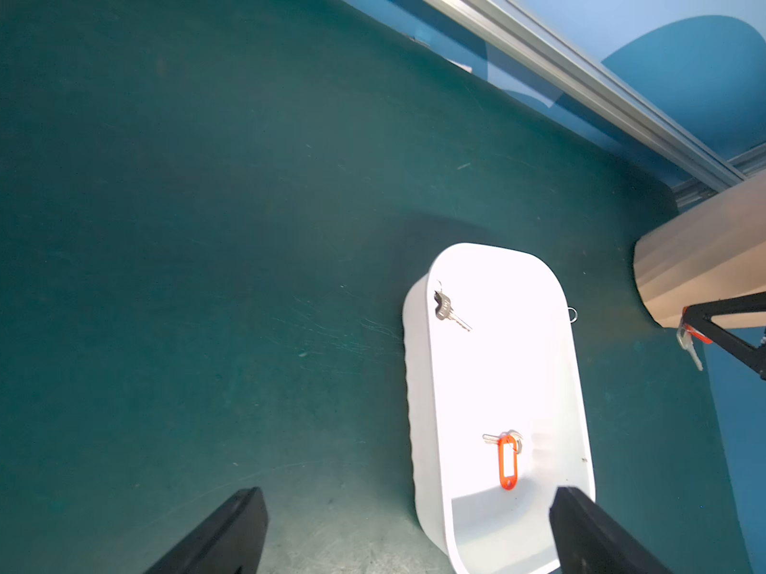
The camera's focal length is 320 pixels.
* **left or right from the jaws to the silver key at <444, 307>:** right
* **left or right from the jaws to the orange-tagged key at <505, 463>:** right
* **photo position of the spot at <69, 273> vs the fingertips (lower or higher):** higher
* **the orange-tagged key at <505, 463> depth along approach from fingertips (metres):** 0.150
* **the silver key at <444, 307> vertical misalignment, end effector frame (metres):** down by 0.055
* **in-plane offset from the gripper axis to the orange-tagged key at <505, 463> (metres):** right by 0.093 / down by 0.184
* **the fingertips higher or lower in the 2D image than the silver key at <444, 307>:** lower
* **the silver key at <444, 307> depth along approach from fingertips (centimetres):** 20.7
